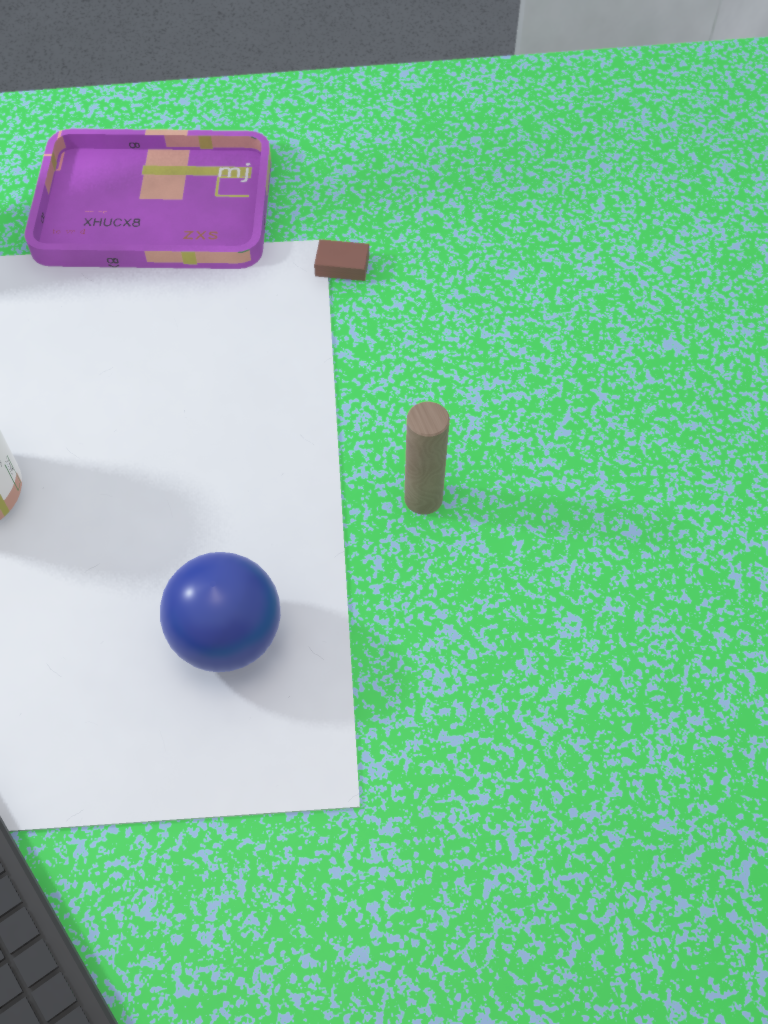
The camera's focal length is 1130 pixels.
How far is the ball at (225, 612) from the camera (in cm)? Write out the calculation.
True size ~ 6.5 cm
Edge pixels: (160, 612), (280, 612)
Apparent size = 280 - 160 = 120 px
Distance = focal length * true size / apparent size = 1130 * 6.5 / 120 = 61.2 cm
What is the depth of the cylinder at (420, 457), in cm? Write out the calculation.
True size ~ 2.3 cm
Edge pixels: (406, 456), (445, 459)
Apparent size = sqrt((445 - 406)**2 + (459 - 456)**2) = 39 px
Distance = focal length * true size / apparent size = 1130 * 2.3 / 39 = 66.6 cm
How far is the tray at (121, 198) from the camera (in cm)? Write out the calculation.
True size ~ 17.0 cm
Edge pixels: (33, 197), (267, 200)
Apparent size = sqrt((267 - 33)**2 + (200 - 197)**2) = 234 px
Distance = focal length * true size / apparent size = 1130 * 17.0 / 234 = 82.1 cm
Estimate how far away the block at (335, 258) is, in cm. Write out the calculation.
True size ~ 3.7 cm
Edge pixels: (316, 257), (367, 262)
Apparent size = sqrt((367 - 316)**2 + (262 - 257)**2) = 51 px
Distance = focal length * true size / apparent size = 1130 * 3.7 / 51 = 82.0 cm
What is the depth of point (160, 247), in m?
0.797
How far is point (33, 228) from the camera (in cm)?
80.6
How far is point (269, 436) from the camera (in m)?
0.735
